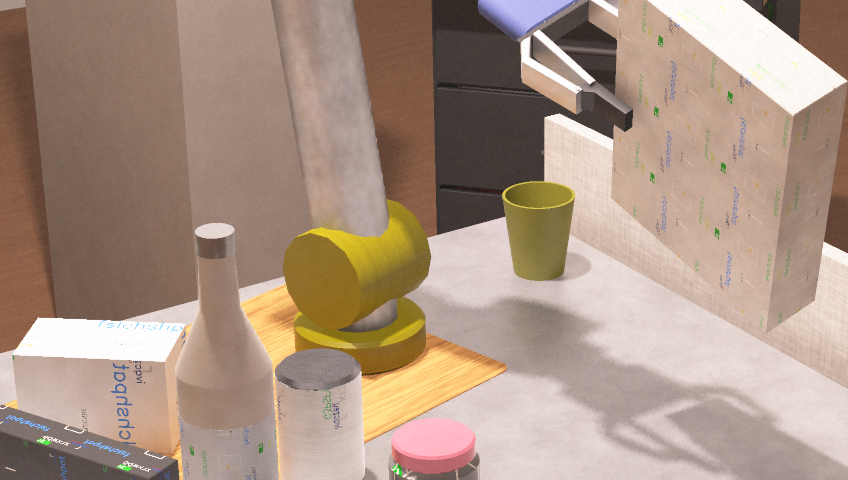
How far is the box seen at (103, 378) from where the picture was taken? approximately 1.93 metres
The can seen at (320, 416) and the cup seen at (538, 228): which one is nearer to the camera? the can
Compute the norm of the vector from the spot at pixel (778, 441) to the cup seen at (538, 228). approximately 0.40 metres
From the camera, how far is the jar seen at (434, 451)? approximately 1.66 metres
